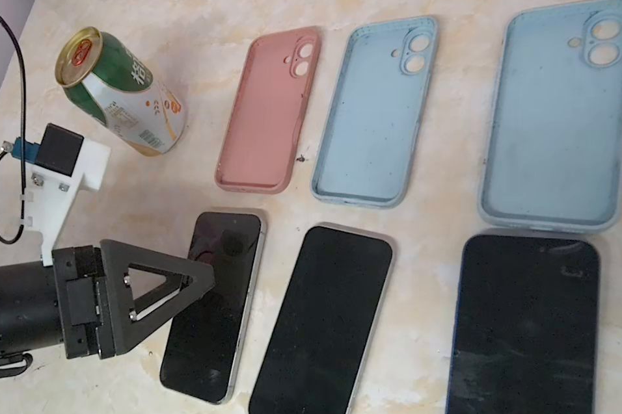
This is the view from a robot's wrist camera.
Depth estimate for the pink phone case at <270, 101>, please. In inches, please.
about 16 in
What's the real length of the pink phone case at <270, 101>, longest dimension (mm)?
about 154 mm
